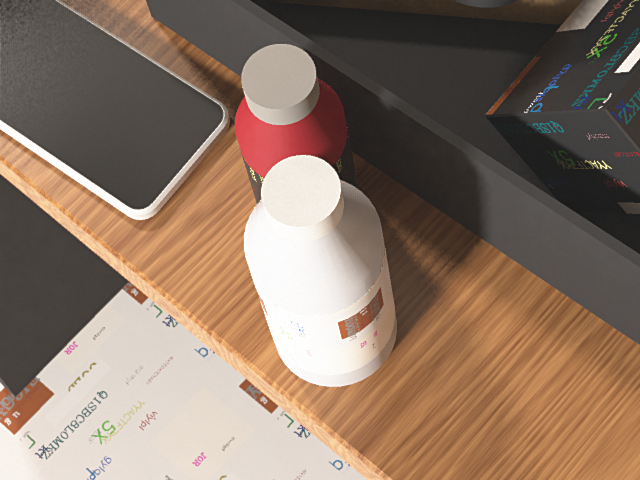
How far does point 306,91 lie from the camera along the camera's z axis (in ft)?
2.230

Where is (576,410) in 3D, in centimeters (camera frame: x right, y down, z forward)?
(11.0, 7.3, 73.9)

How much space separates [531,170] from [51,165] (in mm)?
226

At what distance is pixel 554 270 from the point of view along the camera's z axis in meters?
0.748

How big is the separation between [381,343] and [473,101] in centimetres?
13.6

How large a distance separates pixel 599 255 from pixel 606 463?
92mm

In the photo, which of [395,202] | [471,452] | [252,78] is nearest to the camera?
[252,78]

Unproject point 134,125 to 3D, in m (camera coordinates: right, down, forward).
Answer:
(-0.087, -0.054, 0.812)

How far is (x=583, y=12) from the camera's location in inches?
30.05

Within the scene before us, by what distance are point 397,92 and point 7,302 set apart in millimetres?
862

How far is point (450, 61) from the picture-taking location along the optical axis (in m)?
0.815

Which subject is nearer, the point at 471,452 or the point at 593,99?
the point at 593,99

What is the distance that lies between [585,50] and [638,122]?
6.2 centimetres

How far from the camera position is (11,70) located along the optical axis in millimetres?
832

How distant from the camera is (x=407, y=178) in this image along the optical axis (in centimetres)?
78.2

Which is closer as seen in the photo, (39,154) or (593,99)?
(593,99)

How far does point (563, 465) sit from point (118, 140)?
25.6cm

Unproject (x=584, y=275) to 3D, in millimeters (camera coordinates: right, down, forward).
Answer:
(112, 15, 729)

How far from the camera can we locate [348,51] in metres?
0.823

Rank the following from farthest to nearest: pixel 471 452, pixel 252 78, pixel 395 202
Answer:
pixel 395 202, pixel 471 452, pixel 252 78

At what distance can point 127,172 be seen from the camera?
80.1 cm

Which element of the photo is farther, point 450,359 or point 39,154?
point 39,154

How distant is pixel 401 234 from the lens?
783 mm
